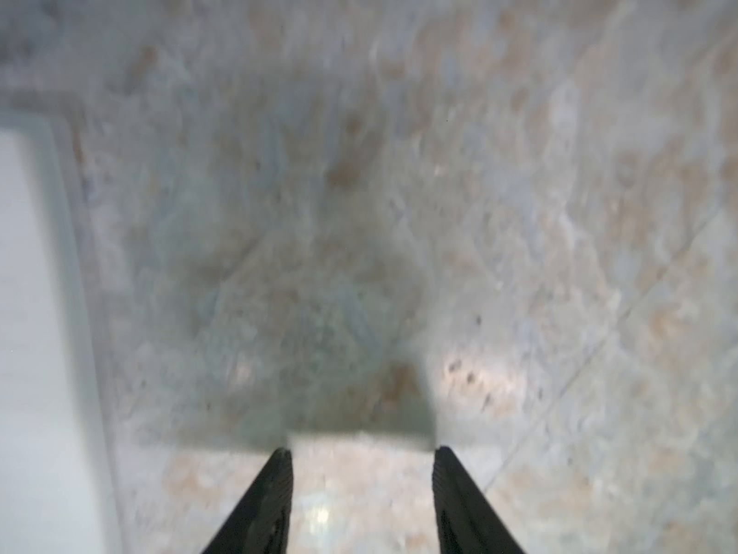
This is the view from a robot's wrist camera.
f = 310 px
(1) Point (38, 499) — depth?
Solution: Point (38, 499) sits about 10.5 centimeters away.
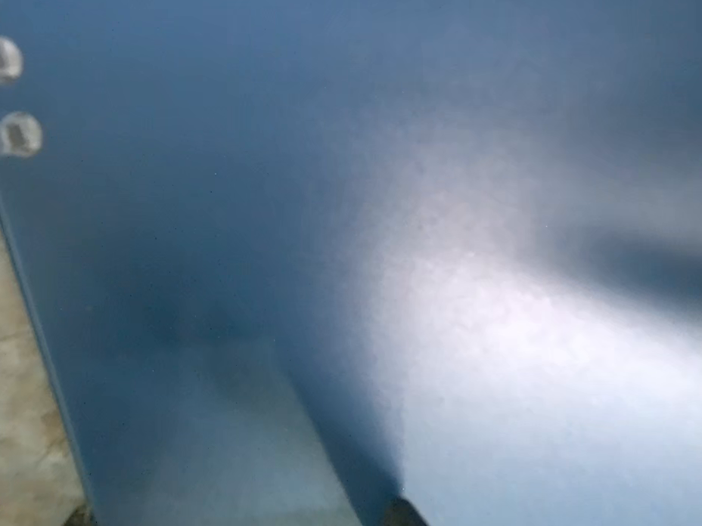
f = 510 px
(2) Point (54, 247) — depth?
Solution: Point (54, 247) sits about 7.5 centimeters away.
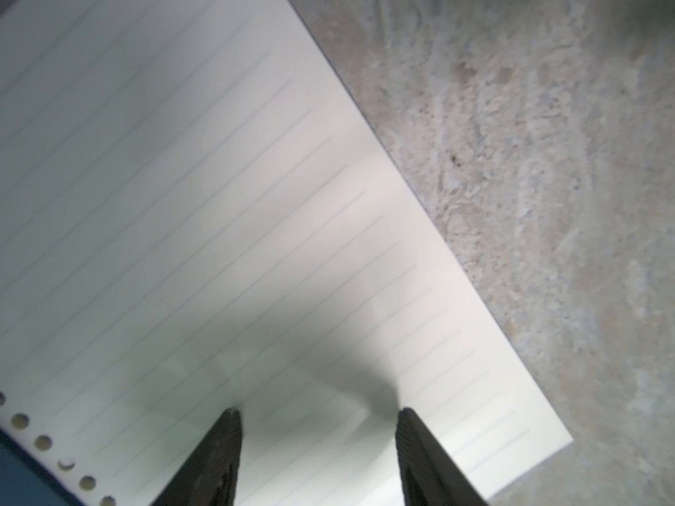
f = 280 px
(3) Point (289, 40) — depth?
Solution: Point (289, 40) sits about 8.2 centimeters away.
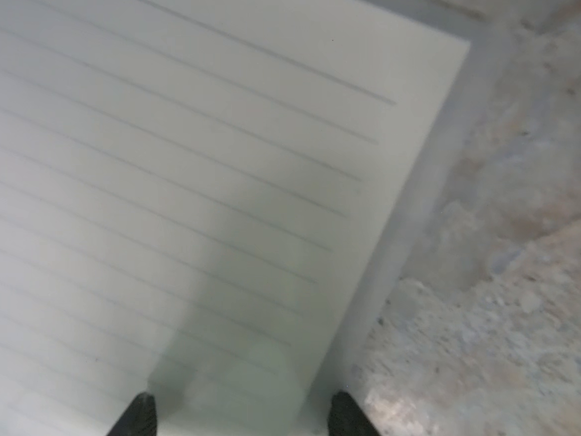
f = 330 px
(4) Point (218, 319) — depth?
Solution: Point (218, 319) sits about 9.2 centimeters away.
